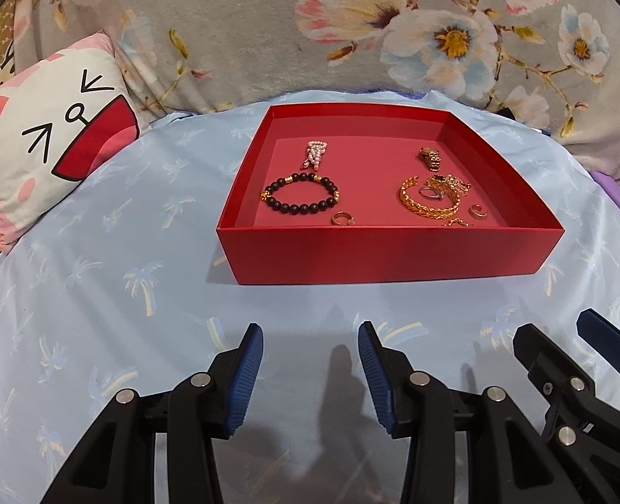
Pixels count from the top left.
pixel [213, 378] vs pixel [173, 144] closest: pixel [213, 378]
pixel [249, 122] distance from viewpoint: 35 cm
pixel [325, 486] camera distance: 9 cm
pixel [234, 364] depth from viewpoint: 8 cm
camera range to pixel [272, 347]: 14 cm
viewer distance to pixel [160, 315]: 15 cm
